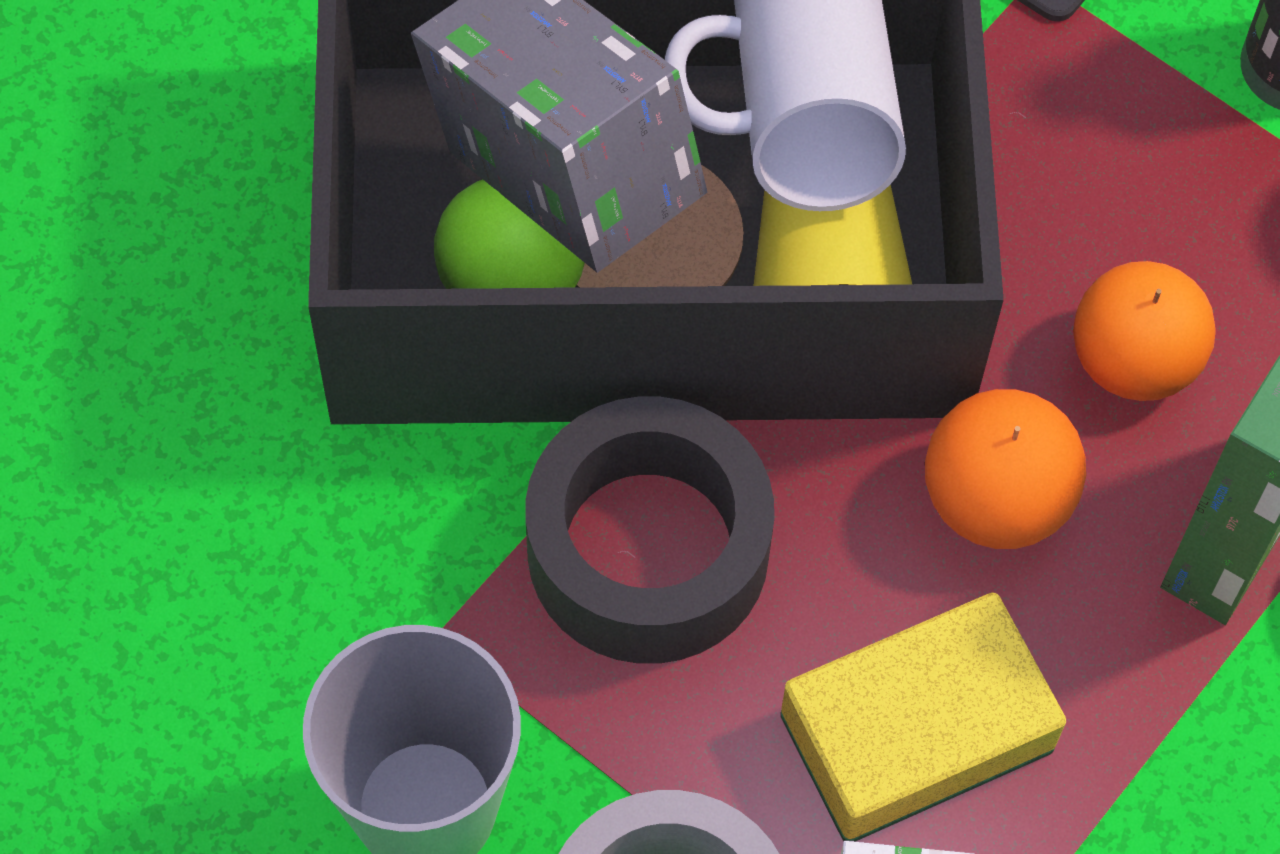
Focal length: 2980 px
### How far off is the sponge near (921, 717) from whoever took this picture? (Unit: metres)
Depth: 1.29m.

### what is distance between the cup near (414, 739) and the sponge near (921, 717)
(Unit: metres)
It comes to 0.22m.

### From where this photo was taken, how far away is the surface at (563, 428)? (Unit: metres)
The depth is 1.34m.

